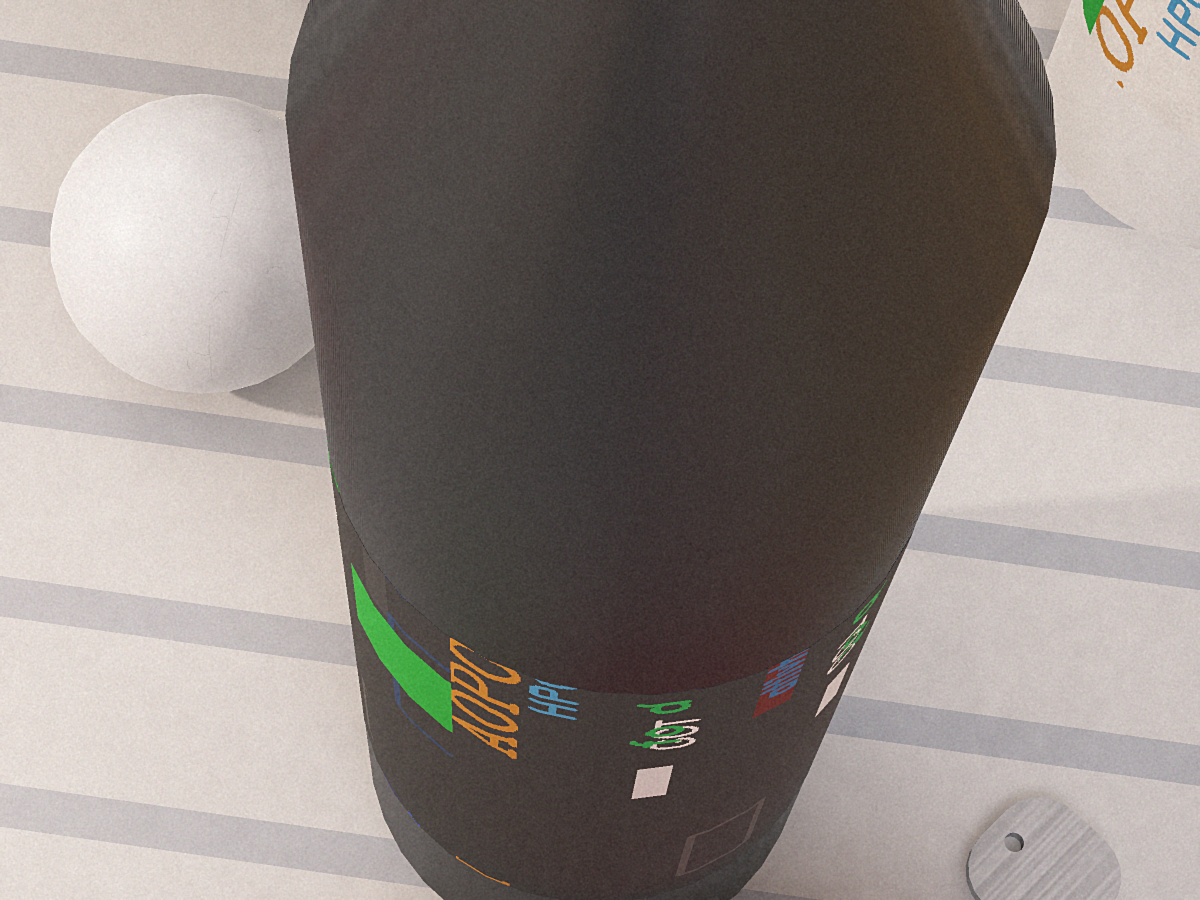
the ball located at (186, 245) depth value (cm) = 45.5
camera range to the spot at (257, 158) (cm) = 46.3
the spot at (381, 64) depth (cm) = 24.4
